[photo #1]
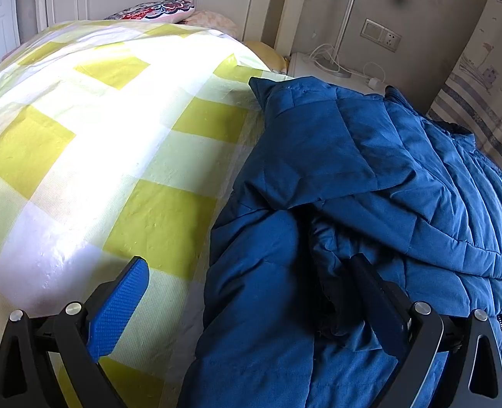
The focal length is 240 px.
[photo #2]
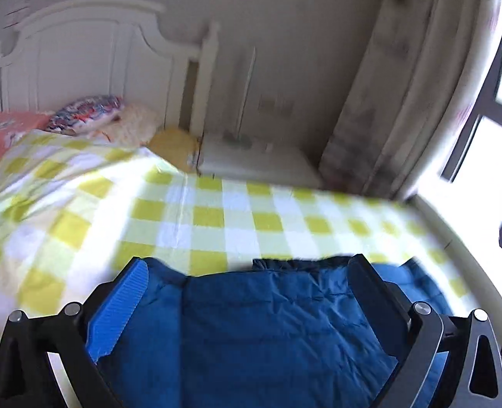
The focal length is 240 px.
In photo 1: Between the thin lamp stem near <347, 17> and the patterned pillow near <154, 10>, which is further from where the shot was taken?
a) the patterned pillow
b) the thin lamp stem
b)
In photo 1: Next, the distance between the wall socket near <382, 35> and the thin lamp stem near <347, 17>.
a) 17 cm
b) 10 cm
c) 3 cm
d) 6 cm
a)
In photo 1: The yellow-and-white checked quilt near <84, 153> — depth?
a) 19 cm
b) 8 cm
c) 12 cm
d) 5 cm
c)
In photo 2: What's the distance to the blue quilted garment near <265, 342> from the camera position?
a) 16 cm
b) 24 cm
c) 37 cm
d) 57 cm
b)
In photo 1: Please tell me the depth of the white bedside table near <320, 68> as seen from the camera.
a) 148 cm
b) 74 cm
b)
